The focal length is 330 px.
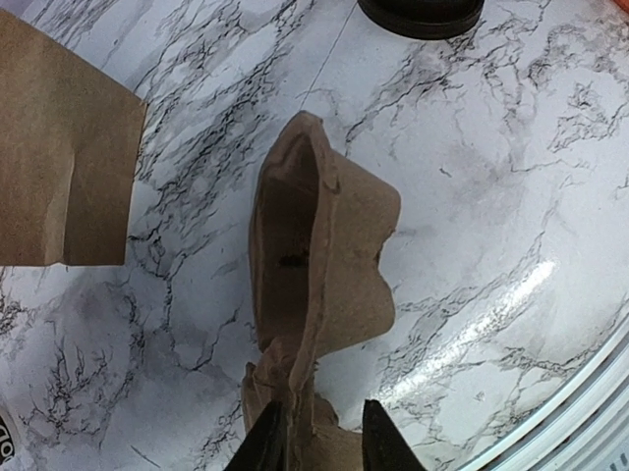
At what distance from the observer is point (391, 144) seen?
179mm

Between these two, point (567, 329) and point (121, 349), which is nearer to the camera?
point (567, 329)

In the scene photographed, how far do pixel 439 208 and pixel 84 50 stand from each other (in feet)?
1.123

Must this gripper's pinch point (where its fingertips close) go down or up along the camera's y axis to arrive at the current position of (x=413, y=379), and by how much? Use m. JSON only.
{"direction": "down", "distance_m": 0.023}

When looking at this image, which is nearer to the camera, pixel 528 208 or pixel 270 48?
pixel 528 208

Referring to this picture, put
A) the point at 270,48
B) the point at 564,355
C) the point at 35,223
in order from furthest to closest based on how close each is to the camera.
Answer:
the point at 270,48 → the point at 564,355 → the point at 35,223

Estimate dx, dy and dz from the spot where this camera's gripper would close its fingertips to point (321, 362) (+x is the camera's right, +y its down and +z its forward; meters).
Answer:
(0.000, 0.014, 0.085)

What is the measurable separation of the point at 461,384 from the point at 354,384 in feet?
0.202

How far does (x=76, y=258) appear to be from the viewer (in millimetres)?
156

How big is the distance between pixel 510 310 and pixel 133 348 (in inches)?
9.51

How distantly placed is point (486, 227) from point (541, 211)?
0.038 meters

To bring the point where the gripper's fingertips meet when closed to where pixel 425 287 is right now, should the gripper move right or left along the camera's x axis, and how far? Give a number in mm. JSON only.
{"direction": "right", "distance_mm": 55}

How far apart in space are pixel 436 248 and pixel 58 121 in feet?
0.714

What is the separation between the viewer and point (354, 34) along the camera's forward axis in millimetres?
186

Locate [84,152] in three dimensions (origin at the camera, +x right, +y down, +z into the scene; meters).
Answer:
(-0.136, -0.051, 0.153)

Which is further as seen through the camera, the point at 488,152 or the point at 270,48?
the point at 270,48

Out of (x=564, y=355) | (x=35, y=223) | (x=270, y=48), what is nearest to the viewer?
(x=35, y=223)

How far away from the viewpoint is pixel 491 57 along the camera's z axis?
172mm

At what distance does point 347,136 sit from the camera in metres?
0.183

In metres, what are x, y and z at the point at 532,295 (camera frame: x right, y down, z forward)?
(0.121, 0.031, 0.162)

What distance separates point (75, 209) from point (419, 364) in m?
0.212

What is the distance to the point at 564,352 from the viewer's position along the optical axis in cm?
15.5

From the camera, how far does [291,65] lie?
191mm

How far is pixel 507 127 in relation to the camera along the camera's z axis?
0.169 meters

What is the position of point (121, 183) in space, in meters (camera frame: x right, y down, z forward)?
(-0.132, -0.039, 0.191)

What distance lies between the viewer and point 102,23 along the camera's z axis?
227mm

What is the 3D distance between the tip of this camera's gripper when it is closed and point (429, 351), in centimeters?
9.7
